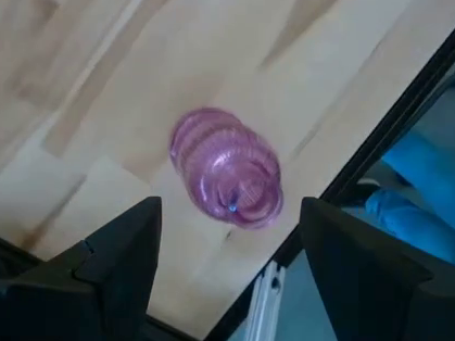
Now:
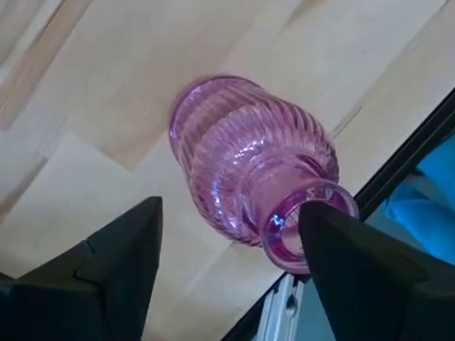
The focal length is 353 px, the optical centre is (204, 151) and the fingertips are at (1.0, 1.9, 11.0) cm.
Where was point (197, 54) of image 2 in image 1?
[192, 95]
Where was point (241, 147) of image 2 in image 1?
[216, 158]
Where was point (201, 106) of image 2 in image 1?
[191, 132]
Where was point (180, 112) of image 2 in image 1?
[178, 136]
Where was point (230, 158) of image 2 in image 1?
[209, 166]
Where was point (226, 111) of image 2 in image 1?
[206, 135]
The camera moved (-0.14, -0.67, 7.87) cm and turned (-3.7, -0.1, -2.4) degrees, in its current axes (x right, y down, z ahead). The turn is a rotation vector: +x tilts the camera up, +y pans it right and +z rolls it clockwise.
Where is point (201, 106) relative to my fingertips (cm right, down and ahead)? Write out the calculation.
Same point in image 1: (191, 132)
Lens distortion: small
Without the rotation = (191, 132) rotated by (3.7, 0.1, 2.4) degrees = (193, 109)
Disparity in x = 193 - 201 = -8 px, too small to triangulate
Depth ~ 17.6 cm
Right of the camera = (x - centre x) * depth / focal length = (201 - 204) * 17.6 / 353 = -0.1 cm
Down from the camera = (y - centre y) * depth / focal length = (106 - 151) * 17.6 / 353 = -2.2 cm
Offset = (right, down, depth) - fingertips = (-0.1, -2.2, 17.6) - (1.0, 1.9, 11.0) = (-1.1, -4.1, 6.6) cm
Between the fingers? no
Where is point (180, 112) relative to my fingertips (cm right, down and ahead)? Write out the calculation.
Same point in image 1: (178, 136)
Lens distortion: small
Without the rotation = (178, 136) rotated by (3.7, 0.1, 2.4) degrees = (180, 112)
Disparity in x = 180 - 180 = 0 px, too small to triangulate
Depth ~ 19.8 cm
Right of the camera = (x - centre x) * depth / focal length = (180 - 204) * 19.8 / 353 = -1.3 cm
Down from the camera = (y - centre y) * depth / focal length = (112 - 151) * 19.8 / 353 = -2.2 cm
Offset = (right, down, depth) - fingertips = (-1.3, -2.2, 19.8) - (1.0, 1.9, 11.0) = (-2.3, -4.1, 8.8) cm
Between the fingers? no
